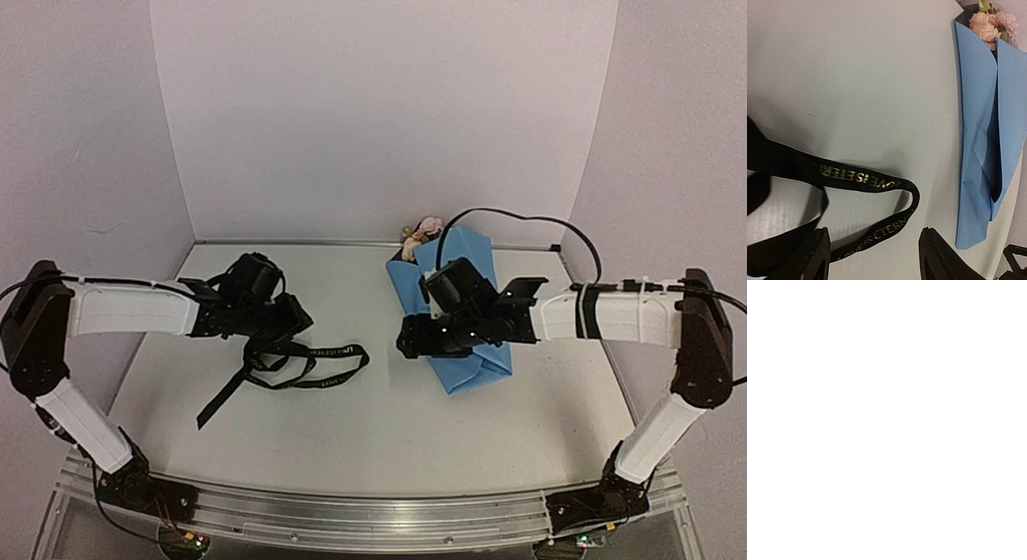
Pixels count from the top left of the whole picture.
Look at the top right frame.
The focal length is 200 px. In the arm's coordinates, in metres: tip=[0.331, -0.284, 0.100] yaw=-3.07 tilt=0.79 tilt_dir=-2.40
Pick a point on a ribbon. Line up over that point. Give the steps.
Ribbon: pixel (844, 174)
Where the gripper would land: (811, 193)
Offset right in the image: about 0.031 m
Offset up in the image: about 0.018 m
Image right, in the arm's axes = (cos(yaw), sin(yaw)) = (cos(-3.07), sin(-3.07)) = (-0.997, -0.072)
Image up, in the arm's axes = (-sin(yaw), cos(yaw)) = (0.072, -0.997)
Move = offset right * image right + offset up * image up = 0.031 * (-0.997, -0.072) + 0.018 * (0.072, -0.997) = (-0.030, -0.020) m
Target = tip + move = (0.331, -0.284) + (-0.030, -0.020) = (0.301, -0.304) m
Length of the move = sqrt((-0.030)^2 + (-0.020)^2) = 0.036 m
Lined up to begin with (within 0.02 m)? 0.036 >= 0.02, so no
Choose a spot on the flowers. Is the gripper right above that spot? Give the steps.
Flowers: pixel (990, 24)
Where the gripper would land: (811, 193)
Offset right in the image: about 0.309 m
Offset up in the image: about 0.276 m
Image right, in the arm's axes = (cos(yaw), sin(yaw)) = (cos(-3.07), sin(-3.07)) = (-0.997, -0.072)
Image up, in the arm's axes = (-sin(yaw), cos(yaw)) = (0.072, -0.997)
Move = offset right * image right + offset up * image up = 0.309 * (-0.997, -0.072) + 0.276 * (0.072, -0.997) = (-0.288, -0.297) m
Target = tip + move = (0.331, -0.284) + (-0.288, -0.297) = (0.043, -0.581) m
Length of the move = sqrt((-0.288)^2 + (-0.297)^2) = 0.414 m
Lined up (within 0.02 m)? 0.414 >= 0.02, so no
